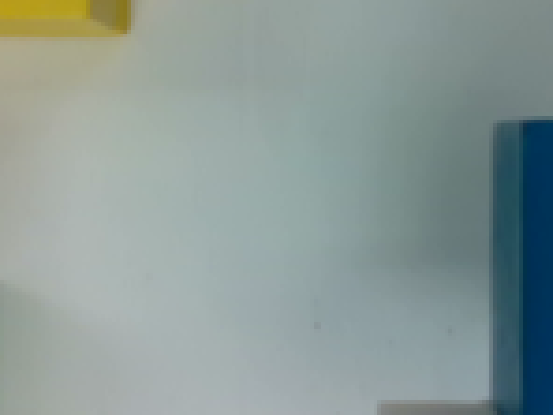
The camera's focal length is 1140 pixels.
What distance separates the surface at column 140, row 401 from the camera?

189mm

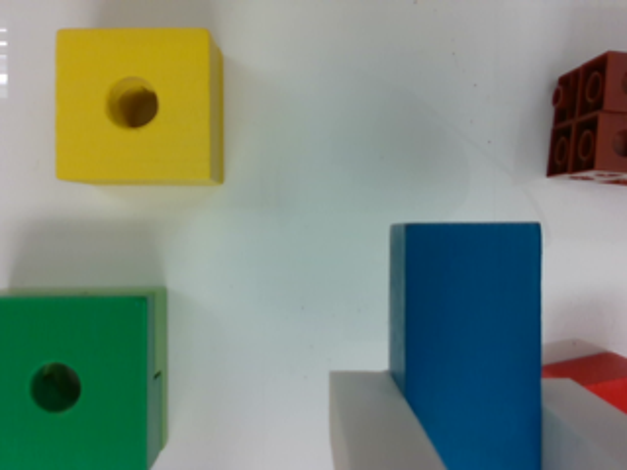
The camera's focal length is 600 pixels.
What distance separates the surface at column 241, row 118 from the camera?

227mm

